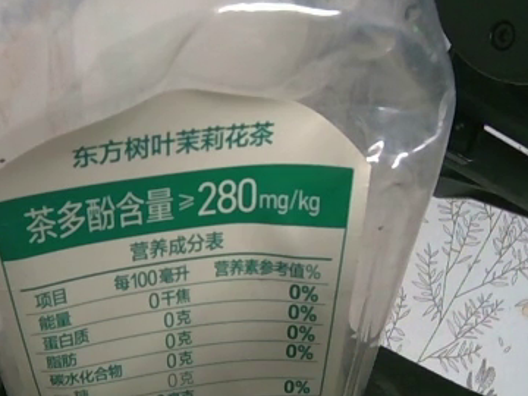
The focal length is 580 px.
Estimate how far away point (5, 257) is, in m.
0.080
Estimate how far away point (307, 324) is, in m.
0.089
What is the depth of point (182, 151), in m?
0.076
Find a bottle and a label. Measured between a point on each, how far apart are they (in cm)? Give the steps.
Bottle: at (192, 74), depth ≈ 7.4 cm
Label: at (170, 245), depth ≈ 8.1 cm
Difference in the image plane ≈ 2.2 cm
Depth difference = 8.1 − 7.4 = 0.7 cm
Total distance = √(difference in the image plane² + depth difference²) = √(2.2² + 0.7²) = 2.3 cm
